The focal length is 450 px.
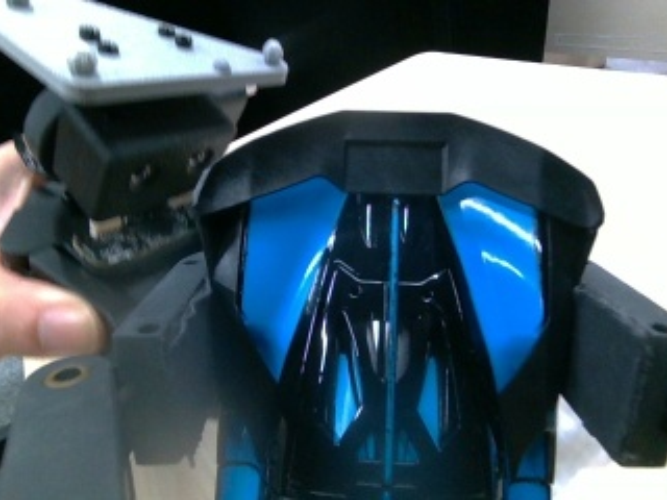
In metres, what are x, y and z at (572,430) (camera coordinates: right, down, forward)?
(0.105, 0.080, 0.197)

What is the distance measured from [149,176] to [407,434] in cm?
9.1

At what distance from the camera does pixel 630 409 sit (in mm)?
66

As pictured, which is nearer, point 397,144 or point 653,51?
point 397,144

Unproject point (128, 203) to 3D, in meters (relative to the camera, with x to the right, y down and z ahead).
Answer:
(-0.057, -0.013, 0.126)

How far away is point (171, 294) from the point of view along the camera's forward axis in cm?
7.5

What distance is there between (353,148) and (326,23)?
3.518 ft

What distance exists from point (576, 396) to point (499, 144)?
46 mm

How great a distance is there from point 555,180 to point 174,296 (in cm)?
6.3

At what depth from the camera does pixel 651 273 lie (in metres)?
0.253

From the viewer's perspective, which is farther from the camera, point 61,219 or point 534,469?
point 61,219

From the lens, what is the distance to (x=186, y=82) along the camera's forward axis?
105 millimetres

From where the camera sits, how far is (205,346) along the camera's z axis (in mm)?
76

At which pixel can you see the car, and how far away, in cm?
(386, 269), 7.3 cm

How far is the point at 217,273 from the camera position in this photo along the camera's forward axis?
7.5 centimetres

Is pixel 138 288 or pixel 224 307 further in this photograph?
pixel 138 288

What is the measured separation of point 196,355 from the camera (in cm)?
7.3

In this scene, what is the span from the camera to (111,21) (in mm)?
113
